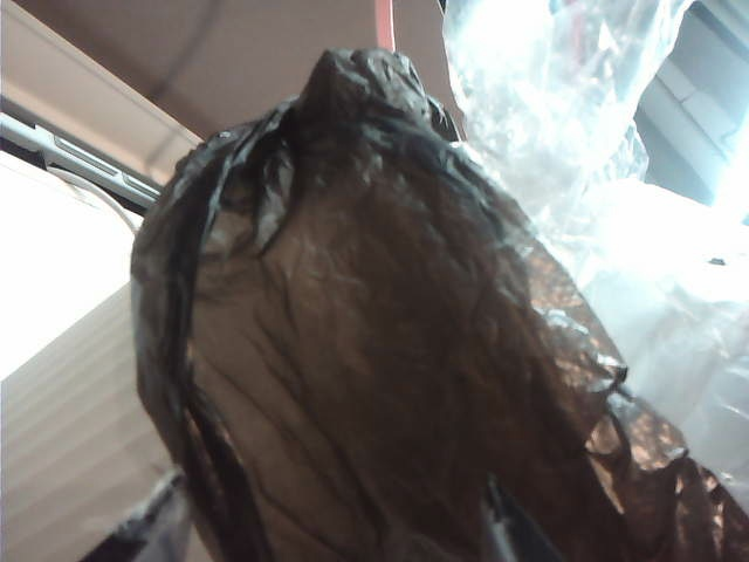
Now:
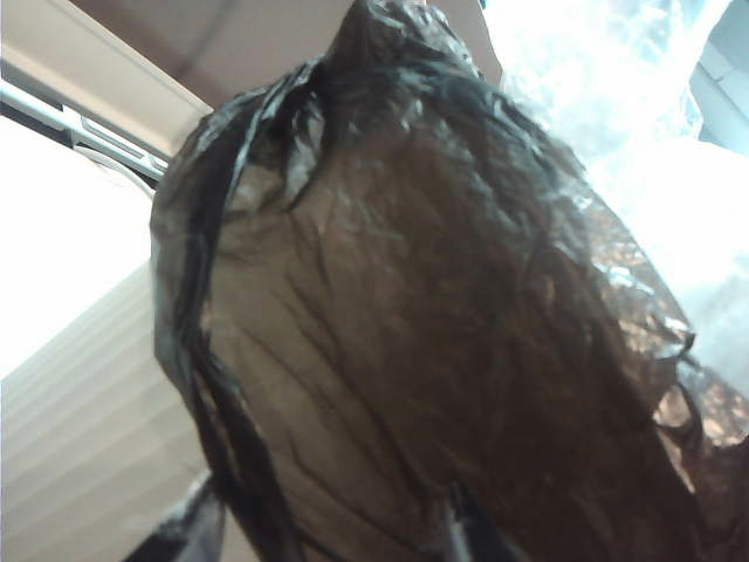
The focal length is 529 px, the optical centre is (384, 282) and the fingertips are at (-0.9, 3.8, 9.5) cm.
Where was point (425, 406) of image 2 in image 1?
[382, 439]
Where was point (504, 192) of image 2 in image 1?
[455, 242]
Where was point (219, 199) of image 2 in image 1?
[195, 245]
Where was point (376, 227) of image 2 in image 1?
[339, 274]
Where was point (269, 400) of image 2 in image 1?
[237, 432]
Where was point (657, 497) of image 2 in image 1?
[590, 518]
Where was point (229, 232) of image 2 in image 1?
[203, 274]
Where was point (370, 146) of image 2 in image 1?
[334, 199]
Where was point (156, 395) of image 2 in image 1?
[130, 422]
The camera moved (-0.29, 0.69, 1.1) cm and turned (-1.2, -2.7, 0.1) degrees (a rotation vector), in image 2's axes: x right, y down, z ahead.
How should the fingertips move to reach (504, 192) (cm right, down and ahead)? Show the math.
In image 1: (455, 242)
Lens distortion: small
Without the rotation = (455, 242) rotated by (1.2, 2.7, -0.1) degrees = (481, 230)
Shift in y = 230 − 192 = 38 px
Pixels from centre = 230 − 282 = -52 px
Depth = (focal length × move down − pixels from centre × move ahead) ÷ shift = (529 × 0.69 − (-52) × 1.1) ÷ 38 = (365.01 − (-57.2)) ÷ 38 = 422.21 ÷ 38 = 11.1 cm
Right of the camera = (x − centre x) × depth ÷ focal length = (504 − 384) × 11.1 ÷ 529 = 2.5 cm
Down from the camera = (y − centre y) × depth ÷ focal length = (192 − 282) × 11.1 ÷ 529 = -1.9 cm
Offset = (right, down, depth) − fingertips = (2.5, -1.9, 11.1) − (-0.9, 3.8, 9.5) = (3.4, -5.7, 1.6) cm
Between the fingers? no
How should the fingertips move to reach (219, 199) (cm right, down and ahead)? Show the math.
In image 1: (195, 245)
Lens distortion: small
Without the rotation = (195, 245) rotated by (1.2, 2.7, -0.1) degrees = (222, 235)
Shift in y = 235 − 199 = 36 px
Pixels from centre = 235 − 282 = -47 px
Depth = (focal length × move down − pixels from centre × move ahead) ÷ shift = (529 × 0.69 − (-47) × 1.1) ÷ 36 = (365.01 − (-51.7)) ÷ 36 = 416.71 ÷ 36 = 11.6 cm
Right of the camera = (x − centre x) × depth ÷ focal length = (219 − 384) × 11.6 ÷ 529 = -3.6 cm
Down from the camera = (y − centre y) × depth ÷ focal length = (199 − 282) × 11.6 ÷ 529 = -1.8 cm
Offset = (right, down, depth) − fingertips = (-3.6, -1.8, 11.6) − (-0.9, 3.8, 9.5) = (-2.7, -5.6, 2.1) cm
Between the fingers? no
